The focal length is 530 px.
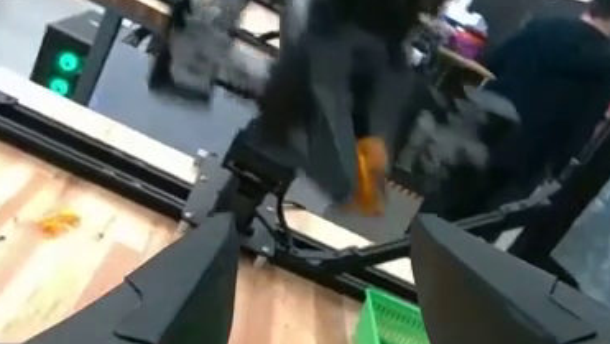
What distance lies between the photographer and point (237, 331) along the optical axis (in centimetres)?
56.5

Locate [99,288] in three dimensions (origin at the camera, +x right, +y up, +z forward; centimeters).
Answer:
(-20.1, -11.4, 51.6)

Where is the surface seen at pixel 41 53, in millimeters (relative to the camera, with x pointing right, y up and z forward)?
(-1061, 477, 2075)

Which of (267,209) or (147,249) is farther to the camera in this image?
(267,209)

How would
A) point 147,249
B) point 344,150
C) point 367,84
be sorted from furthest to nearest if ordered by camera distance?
point 147,249
point 367,84
point 344,150

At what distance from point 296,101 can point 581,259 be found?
9.102 ft

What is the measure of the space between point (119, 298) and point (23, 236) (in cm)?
52.6

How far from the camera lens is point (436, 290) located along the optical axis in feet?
0.31

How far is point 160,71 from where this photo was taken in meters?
0.26

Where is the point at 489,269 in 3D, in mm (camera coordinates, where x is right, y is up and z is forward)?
(27, -14, 81)

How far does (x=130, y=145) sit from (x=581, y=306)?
74.8cm

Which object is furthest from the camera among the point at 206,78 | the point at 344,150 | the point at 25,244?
the point at 25,244

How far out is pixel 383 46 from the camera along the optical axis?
26.2 centimetres

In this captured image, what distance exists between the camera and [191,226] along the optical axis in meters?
0.67

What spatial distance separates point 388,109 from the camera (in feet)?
0.79

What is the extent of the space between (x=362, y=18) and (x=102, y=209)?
46.0 cm

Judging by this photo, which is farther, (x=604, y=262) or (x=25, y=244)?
(x=604, y=262)

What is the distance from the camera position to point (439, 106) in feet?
0.94

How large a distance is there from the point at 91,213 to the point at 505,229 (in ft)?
1.66

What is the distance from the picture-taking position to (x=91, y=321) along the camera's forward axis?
0.06 m

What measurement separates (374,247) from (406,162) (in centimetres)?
43.2

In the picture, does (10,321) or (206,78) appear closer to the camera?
(206,78)

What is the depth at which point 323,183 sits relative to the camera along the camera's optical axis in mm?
216
